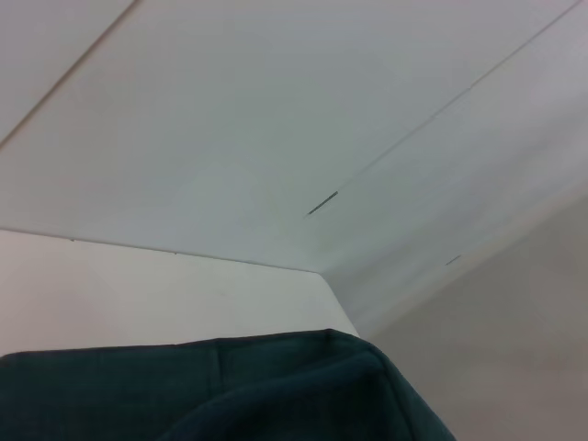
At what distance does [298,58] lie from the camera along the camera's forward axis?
0.41m

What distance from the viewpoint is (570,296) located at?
156.7cm

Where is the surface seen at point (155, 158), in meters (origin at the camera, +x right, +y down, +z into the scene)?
(-0.100, -0.049, 0.424)

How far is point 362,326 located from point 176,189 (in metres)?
1.11

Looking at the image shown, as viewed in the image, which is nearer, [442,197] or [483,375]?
[442,197]

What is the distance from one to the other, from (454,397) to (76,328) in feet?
4.79

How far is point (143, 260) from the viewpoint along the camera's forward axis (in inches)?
20.60

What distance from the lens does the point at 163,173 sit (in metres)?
0.44

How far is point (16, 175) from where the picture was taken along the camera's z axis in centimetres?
36.6

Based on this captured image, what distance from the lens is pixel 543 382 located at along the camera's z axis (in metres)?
1.57

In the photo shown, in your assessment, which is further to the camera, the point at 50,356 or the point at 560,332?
the point at 560,332

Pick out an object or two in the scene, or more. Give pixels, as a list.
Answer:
- bag [230,390]

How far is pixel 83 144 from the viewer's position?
372 millimetres

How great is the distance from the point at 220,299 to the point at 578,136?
2.323 ft

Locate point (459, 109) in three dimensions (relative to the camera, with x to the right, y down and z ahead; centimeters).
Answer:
(19.0, -12.6, 62.4)

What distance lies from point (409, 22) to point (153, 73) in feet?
0.69

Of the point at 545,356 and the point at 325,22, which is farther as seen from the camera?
the point at 545,356

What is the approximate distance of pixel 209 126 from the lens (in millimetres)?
422
